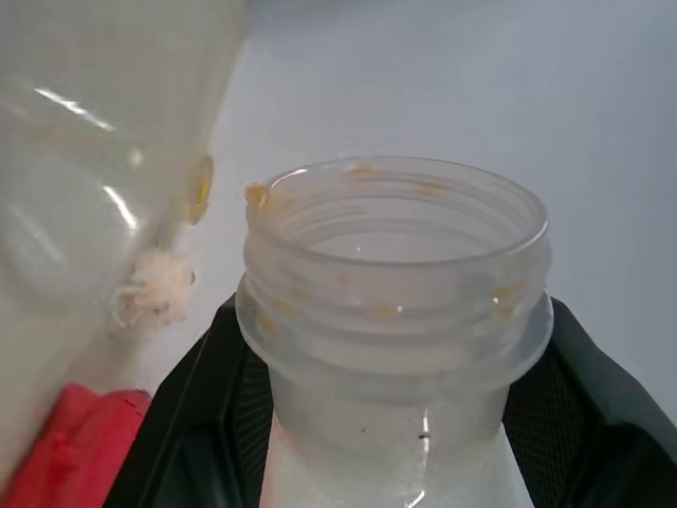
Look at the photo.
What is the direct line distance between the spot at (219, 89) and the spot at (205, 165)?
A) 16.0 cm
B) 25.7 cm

B)

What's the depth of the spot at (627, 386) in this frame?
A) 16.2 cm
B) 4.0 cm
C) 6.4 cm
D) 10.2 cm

C)

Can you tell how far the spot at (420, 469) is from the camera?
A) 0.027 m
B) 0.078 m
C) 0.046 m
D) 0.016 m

B)

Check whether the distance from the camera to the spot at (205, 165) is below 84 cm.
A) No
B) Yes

B)

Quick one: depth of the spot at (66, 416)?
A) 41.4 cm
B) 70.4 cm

A)

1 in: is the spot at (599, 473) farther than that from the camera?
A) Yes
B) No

A)

